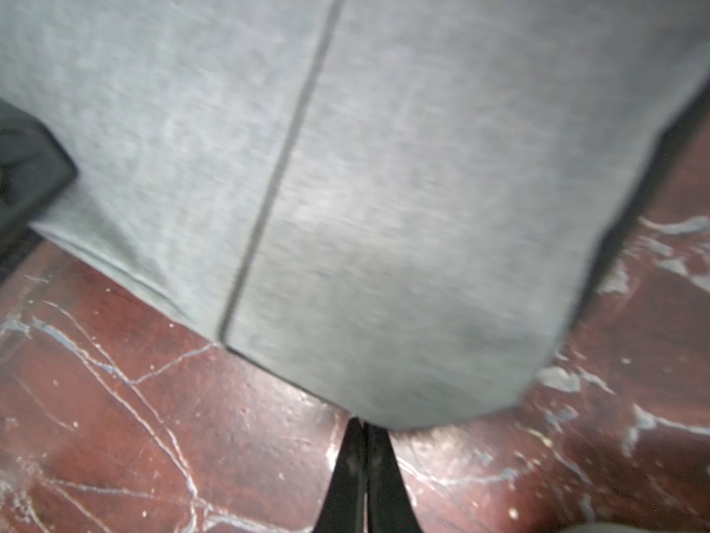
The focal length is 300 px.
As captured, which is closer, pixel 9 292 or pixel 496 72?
pixel 496 72

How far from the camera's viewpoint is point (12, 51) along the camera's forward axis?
0.283ft

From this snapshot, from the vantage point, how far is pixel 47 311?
0.123 metres

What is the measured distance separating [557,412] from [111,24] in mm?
166

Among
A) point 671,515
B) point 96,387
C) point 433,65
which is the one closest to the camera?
point 433,65

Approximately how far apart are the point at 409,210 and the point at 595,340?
0.069m

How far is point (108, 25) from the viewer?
0.266 feet

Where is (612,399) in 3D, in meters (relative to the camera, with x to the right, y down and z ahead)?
(0.080, 0.038, 0.090)

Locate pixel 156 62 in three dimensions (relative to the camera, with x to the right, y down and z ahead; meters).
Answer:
(-0.052, -0.050, 0.080)

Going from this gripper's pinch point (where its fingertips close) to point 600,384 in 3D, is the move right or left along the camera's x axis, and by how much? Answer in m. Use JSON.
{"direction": "right", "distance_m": 0.072}

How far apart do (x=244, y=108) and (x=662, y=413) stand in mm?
146

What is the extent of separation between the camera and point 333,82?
73mm

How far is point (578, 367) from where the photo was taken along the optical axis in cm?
9.1

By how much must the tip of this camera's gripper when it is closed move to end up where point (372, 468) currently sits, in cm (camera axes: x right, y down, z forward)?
(0.1, -0.4, -2.3)

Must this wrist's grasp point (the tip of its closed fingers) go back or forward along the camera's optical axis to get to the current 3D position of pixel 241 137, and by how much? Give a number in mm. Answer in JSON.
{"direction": "back", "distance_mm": 17}

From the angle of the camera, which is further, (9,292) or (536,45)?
(9,292)

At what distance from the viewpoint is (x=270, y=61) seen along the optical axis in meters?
0.075

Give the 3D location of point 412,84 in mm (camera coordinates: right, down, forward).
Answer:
(14, -41, 72)

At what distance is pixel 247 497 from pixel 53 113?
135 mm

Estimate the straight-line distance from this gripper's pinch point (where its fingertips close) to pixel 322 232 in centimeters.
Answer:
6.1

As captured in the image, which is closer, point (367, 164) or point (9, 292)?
point (367, 164)

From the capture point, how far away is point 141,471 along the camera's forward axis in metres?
0.127

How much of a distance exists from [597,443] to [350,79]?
0.125 m

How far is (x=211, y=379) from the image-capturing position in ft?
0.374

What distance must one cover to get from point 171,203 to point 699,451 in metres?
0.171

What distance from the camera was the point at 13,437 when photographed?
0.137m

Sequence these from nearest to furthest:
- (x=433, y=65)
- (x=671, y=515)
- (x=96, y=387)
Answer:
(x=433, y=65) → (x=671, y=515) → (x=96, y=387)
